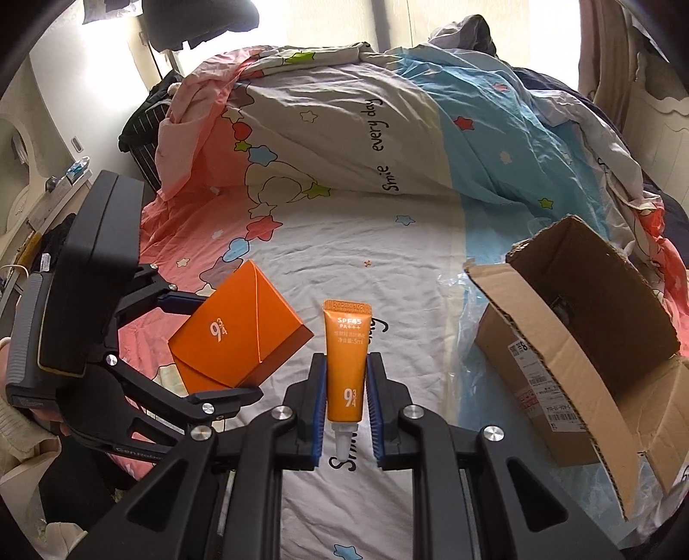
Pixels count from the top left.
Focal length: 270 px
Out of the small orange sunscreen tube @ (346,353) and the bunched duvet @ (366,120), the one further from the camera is the bunched duvet.
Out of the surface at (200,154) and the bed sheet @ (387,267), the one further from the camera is the surface at (200,154).
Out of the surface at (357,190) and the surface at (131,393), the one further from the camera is the surface at (357,190).
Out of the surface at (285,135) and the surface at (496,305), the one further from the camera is the surface at (285,135).
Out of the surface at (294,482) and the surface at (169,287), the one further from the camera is the surface at (294,482).
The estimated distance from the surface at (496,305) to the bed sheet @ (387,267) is 27.6 cm.
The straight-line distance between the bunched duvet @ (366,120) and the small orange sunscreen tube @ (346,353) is 45.9 cm.
